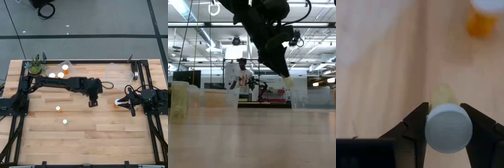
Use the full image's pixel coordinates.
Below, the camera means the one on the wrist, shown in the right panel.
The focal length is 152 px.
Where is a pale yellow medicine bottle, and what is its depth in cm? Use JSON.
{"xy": [441, 95], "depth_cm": 20.2}
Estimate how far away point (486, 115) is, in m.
0.196
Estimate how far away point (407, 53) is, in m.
0.221
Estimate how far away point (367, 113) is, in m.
0.206
